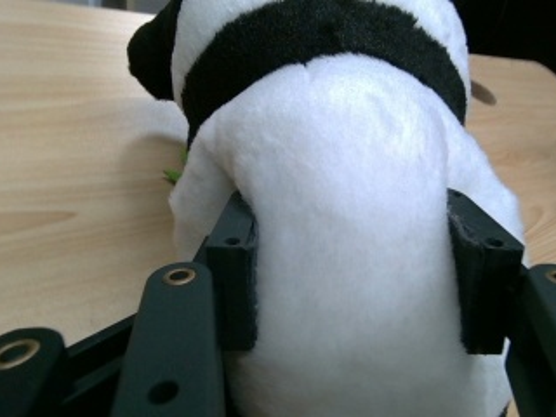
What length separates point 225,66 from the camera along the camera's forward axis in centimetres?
10.7

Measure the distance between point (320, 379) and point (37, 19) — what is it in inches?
11.83

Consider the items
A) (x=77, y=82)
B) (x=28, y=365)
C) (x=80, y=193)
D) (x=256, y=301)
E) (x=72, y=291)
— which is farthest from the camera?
(x=77, y=82)

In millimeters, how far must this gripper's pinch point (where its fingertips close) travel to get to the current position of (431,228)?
36

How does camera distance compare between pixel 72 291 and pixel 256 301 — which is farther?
pixel 72 291

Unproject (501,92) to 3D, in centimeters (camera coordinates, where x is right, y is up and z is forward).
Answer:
(27.9, 14.4, 44.7)

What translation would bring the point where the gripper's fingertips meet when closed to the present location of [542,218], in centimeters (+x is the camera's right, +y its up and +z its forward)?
(20.5, -0.1, 18.7)

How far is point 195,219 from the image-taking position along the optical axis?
0.107 meters

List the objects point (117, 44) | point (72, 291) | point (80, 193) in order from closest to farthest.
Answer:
point (72, 291)
point (80, 193)
point (117, 44)

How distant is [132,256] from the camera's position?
178 mm

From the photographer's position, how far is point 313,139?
8.2 centimetres

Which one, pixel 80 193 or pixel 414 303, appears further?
pixel 80 193

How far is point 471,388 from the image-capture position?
0.256ft

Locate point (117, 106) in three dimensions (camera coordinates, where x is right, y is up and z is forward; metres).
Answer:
(-0.097, 0.062, 0.236)

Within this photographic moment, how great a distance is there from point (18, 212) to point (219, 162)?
13.0 cm

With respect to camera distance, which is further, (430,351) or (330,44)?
(330,44)

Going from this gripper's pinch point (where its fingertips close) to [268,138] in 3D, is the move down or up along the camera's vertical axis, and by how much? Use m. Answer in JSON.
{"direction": "up", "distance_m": 0.023}

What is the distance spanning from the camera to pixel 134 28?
0.293 m

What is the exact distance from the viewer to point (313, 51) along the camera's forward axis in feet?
0.319

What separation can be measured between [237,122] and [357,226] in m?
0.038

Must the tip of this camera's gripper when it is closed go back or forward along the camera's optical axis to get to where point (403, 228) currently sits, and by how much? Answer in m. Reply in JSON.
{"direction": "back", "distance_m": 0.034}

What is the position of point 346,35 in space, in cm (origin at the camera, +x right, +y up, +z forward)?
(1.8, 4.5, 9.7)

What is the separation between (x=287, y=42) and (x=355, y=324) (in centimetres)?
7.2

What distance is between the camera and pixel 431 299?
7.7 centimetres

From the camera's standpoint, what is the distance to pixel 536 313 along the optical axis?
0.206 feet

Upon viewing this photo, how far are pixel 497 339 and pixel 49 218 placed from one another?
18.3 cm

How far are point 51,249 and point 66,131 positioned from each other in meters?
0.075
